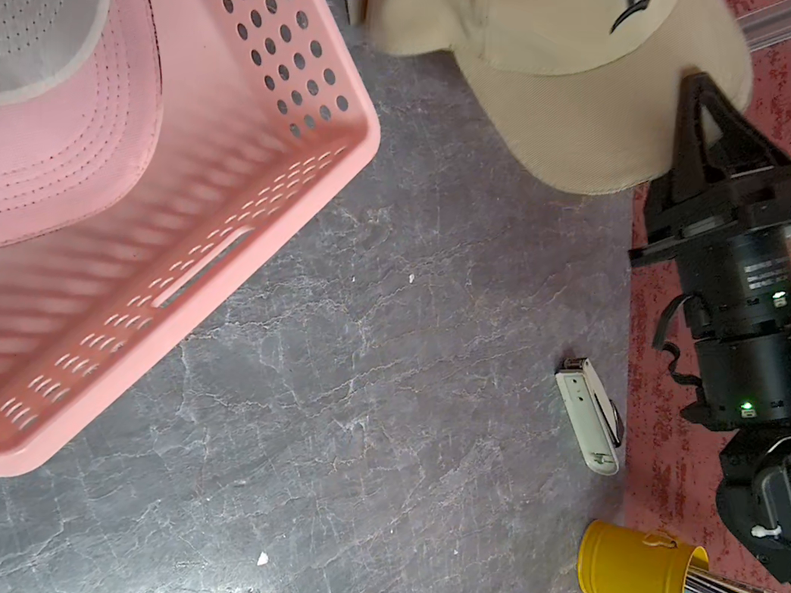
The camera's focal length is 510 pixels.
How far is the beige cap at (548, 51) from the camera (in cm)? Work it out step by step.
Real size: about 24.3 cm
Edge pixels: (386, 51), (748, 51)
Size in pixels = 748 - 386 = 362 px
Depth = focal length * real size / size in pixels = 510 * 24.3 / 362 = 34.2 cm
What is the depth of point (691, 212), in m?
0.31
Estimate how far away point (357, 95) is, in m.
0.28
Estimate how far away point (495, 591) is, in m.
0.53
